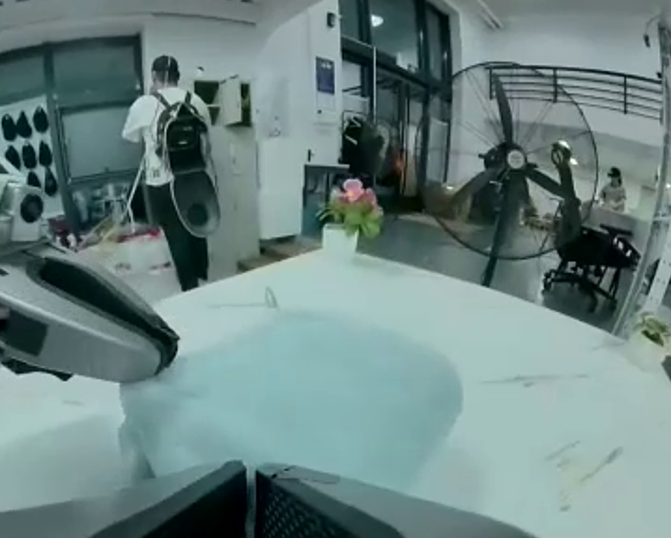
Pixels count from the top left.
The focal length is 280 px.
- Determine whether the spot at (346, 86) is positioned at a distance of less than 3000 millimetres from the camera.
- no
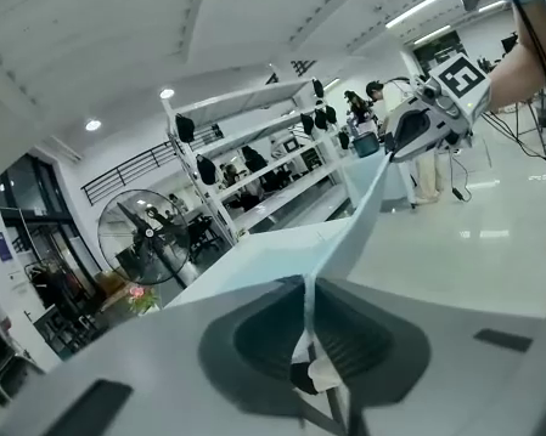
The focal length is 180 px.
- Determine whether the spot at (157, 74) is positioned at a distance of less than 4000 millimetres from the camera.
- yes
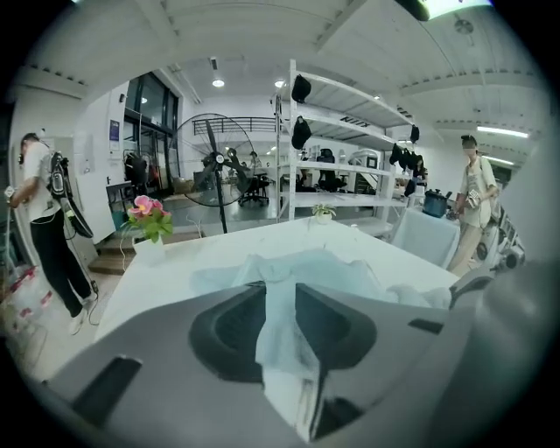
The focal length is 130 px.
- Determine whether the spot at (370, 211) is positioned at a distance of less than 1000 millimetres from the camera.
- no
